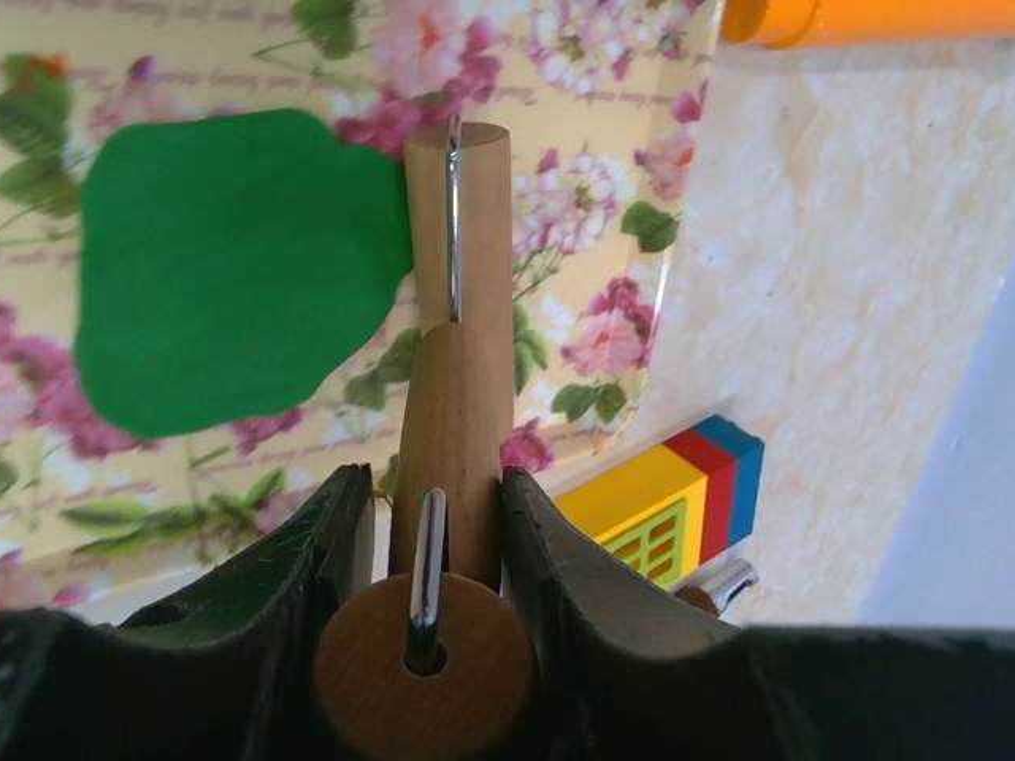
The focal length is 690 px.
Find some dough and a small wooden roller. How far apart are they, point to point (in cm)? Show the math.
Dough: pixel (227, 270), depth ≈ 19.4 cm
Small wooden roller: pixel (459, 222), depth ≈ 19.0 cm
Gap in the image plane ≈ 6.7 cm
Depth gap = 19.4 - 19.0 = 0.4 cm
Straight-line distance = √(gap in the image plane² + depth gap²) = √(6.7² + 0.4²) = 6.7 cm
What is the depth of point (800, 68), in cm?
27.7
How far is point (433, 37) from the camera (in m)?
0.196
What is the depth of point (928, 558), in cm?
57.2
